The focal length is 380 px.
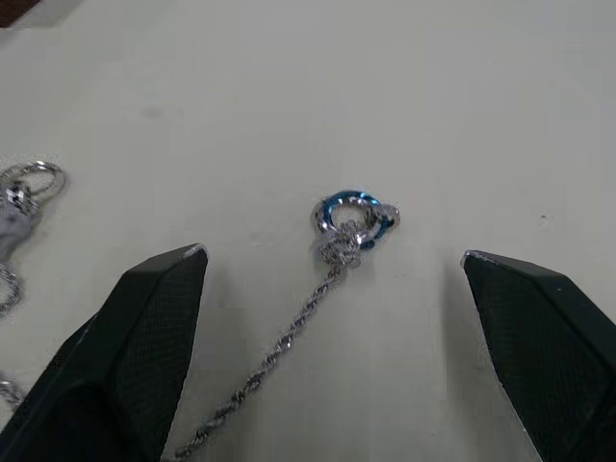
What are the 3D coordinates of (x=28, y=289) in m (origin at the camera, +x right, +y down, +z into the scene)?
(-0.076, 0.016, 0.103)

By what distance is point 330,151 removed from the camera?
0.14 m

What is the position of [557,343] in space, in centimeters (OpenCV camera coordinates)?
(4.4, 2.0, 6.5)

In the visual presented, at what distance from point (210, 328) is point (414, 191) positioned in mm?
79

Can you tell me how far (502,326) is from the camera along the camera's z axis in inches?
3.26

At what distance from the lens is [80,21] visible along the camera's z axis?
0.19m

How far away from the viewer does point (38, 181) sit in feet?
0.41

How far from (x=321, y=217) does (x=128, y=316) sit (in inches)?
2.72

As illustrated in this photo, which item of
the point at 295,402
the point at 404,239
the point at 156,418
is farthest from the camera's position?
the point at 404,239

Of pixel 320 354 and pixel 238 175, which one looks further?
pixel 238 175

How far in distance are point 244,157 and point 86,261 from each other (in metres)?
0.06

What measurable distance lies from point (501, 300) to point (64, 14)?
233 millimetres

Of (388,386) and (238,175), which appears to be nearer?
(388,386)

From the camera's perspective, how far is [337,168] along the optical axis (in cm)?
13.4

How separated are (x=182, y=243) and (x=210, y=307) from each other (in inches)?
0.91

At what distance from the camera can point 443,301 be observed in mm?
106

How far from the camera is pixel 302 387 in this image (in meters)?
0.09

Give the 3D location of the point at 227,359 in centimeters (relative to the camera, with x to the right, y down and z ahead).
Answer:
(-2.0, 3.3, 9.4)

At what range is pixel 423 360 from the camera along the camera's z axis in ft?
0.32

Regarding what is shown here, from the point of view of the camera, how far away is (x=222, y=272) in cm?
10.9

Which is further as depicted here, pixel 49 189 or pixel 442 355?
pixel 49 189

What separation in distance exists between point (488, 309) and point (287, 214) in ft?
0.21

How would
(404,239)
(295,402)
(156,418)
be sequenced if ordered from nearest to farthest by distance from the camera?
(156,418), (295,402), (404,239)
